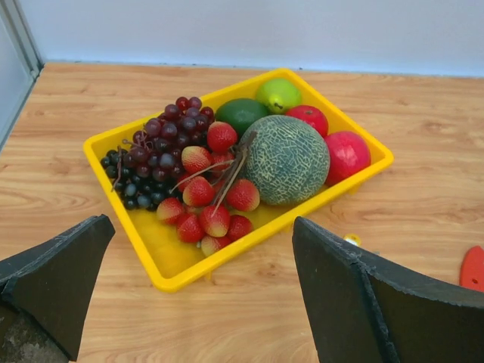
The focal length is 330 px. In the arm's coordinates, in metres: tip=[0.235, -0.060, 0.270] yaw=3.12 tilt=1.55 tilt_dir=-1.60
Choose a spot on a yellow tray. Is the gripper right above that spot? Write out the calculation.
Yellow tray: at (175, 264)
Where the gripper would land: (195, 349)
Gap right in the image ≈ -0.025 m
Gap up in the image ≈ 0.096 m
Image right, in the arm's axes = (cos(yaw), sin(yaw)) = (cos(3.12), sin(3.12)) = (-1.000, 0.022)
Image up, in the arm's axes = (-sin(yaw), cos(yaw)) = (-0.022, -1.000)
Move = gap right × image right + gap up × image up = -0.025 × (-1.000, 0.022) + 0.096 × (-0.022, -1.000) = (0.023, -0.097) m
Target = tip + move = (0.235, -0.060) + (0.023, -0.097) = (0.258, -0.157) m
Length of the move = √(0.023² + (-0.097)²) = 0.100 m
Lined up (within 0.02 m)? 0.100 ≥ 0.02, so no
